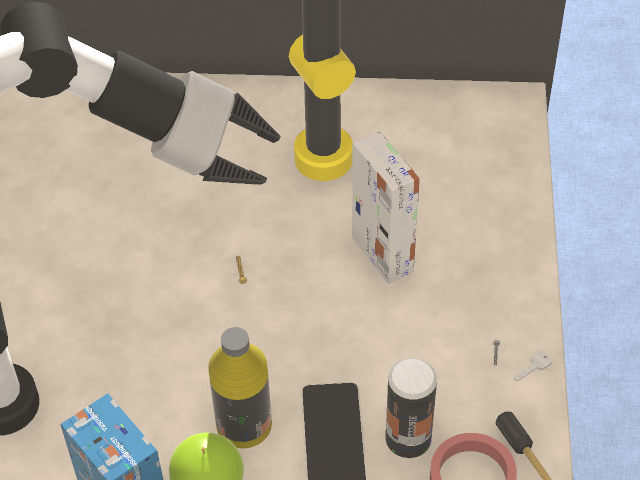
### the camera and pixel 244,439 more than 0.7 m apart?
yep

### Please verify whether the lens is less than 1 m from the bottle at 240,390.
nope

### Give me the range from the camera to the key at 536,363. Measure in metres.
1.66 m

